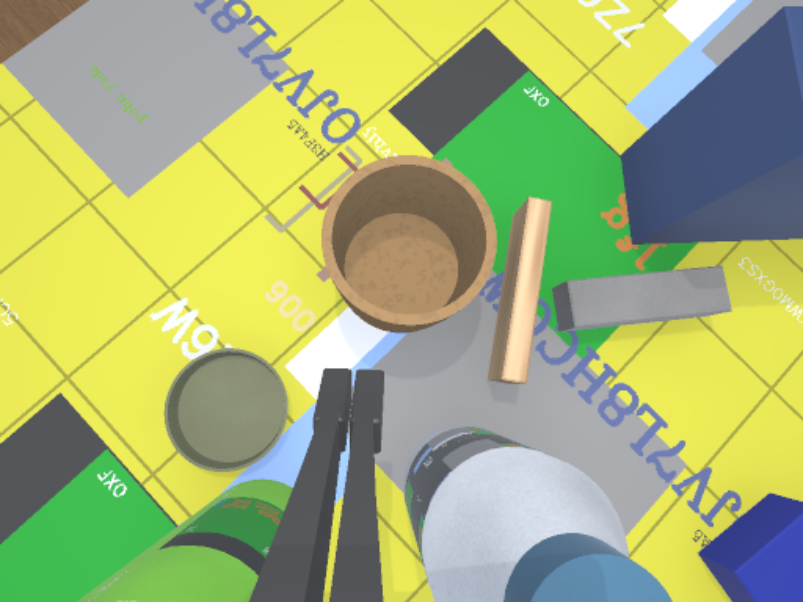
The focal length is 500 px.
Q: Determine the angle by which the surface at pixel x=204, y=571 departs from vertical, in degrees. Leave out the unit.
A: 0
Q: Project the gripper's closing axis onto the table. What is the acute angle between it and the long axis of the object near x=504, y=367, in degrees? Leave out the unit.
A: 81
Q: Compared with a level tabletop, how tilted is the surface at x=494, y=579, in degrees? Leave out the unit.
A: 63
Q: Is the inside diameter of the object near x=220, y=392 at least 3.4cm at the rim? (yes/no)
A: Yes.
